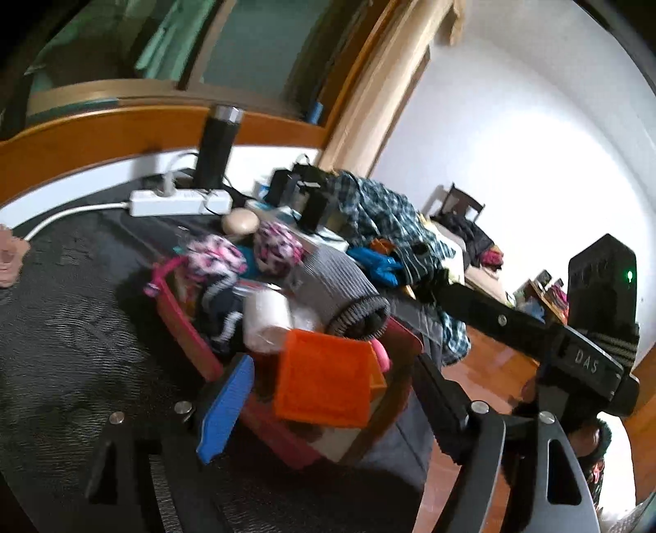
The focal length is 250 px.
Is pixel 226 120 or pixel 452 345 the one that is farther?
pixel 452 345

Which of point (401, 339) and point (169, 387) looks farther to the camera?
point (401, 339)

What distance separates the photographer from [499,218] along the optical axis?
2123 mm

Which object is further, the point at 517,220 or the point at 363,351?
the point at 517,220

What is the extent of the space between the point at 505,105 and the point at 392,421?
291.3cm

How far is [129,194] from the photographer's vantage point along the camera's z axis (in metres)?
0.34

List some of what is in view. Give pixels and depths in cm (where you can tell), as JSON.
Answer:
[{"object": "dark table", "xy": [62, 328]}, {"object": "orange block", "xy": [324, 386], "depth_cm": 13.4}, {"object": "pink bin", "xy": [185, 328], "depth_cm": 17.0}]

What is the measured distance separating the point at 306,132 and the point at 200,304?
102.2cm

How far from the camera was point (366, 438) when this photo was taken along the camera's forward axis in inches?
7.24

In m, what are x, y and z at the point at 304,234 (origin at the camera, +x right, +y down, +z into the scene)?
(-0.042, -0.087, 0.397)

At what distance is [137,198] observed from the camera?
0.992 ft

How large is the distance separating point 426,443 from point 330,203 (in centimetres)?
35.7

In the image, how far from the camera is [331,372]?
0.455 feet

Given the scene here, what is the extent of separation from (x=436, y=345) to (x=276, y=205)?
363mm

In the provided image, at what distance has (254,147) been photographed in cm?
72.4

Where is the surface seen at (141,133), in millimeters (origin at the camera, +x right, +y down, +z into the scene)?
(-396, -323, 339)

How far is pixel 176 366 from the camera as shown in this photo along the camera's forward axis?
18.9 cm

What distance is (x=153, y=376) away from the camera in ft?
0.56
